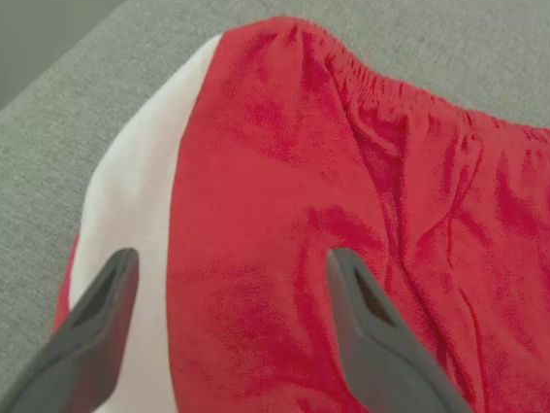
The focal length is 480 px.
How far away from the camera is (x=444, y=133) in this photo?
0.178m

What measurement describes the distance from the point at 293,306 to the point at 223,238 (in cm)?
3.1

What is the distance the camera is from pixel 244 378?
13.4 cm

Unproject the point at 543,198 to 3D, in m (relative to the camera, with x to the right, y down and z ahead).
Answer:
(0.100, -0.003, 0.183)

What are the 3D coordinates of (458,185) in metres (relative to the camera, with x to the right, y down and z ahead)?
(0.065, -0.007, 0.174)

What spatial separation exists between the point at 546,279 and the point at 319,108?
0.106 m

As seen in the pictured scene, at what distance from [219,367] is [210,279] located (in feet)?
0.088

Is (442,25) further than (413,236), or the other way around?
(442,25)

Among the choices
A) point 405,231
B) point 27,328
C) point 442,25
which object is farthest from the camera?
point 442,25

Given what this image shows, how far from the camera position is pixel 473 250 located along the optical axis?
0.174m

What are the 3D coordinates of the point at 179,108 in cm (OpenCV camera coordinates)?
(-3.0, -3.1, 14.9)

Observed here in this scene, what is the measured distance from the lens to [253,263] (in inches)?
5.78

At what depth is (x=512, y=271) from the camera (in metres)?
0.178

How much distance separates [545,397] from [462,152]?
0.296 ft

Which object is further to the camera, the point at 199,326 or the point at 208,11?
the point at 208,11

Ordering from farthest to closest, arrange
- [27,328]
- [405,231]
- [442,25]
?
[442,25] → [405,231] → [27,328]

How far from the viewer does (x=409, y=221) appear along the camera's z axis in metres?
0.170

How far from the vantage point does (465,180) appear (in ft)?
0.575

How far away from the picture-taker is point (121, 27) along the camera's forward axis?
190mm

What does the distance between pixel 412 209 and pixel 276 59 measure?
7.1cm

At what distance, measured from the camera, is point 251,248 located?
0.485 ft

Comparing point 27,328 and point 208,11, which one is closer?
point 27,328

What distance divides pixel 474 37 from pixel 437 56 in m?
0.034
